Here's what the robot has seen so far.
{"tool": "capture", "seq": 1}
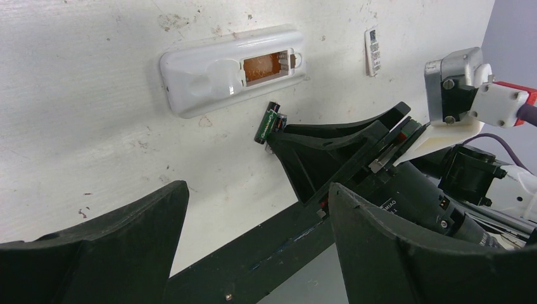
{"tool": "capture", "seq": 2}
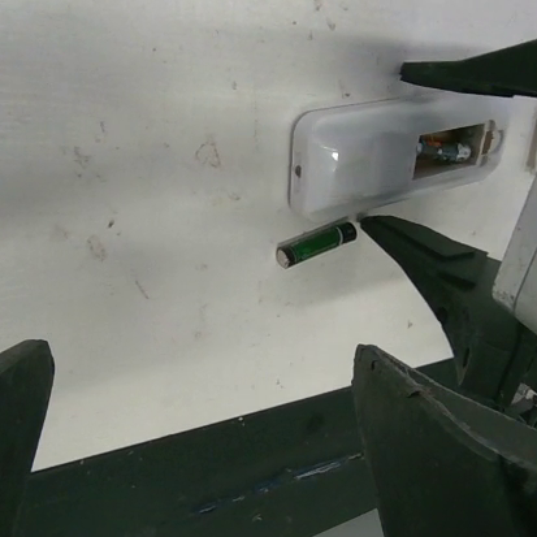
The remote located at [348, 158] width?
around 0.047 m
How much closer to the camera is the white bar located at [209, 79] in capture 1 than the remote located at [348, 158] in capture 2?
0.042 m
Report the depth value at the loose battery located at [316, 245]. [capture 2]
around 0.273 m
